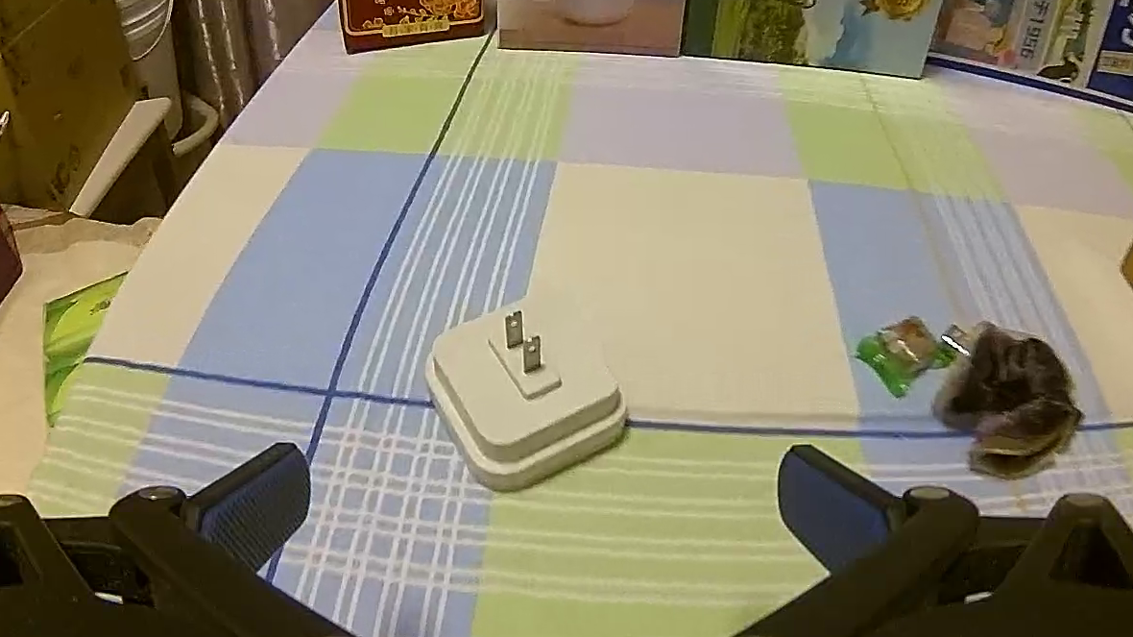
Which side of the image would the white plug-in charger move toward on its way to the brown cardboard box at (60, 67), the left or the right? -> left
width of the white plug-in charger more than 3 centimetres? -> Yes
If the white plug-in charger were pushed to the brown cardboard box at (60, 67), would it move closer to the viewer or farther from the viewer? -> farther
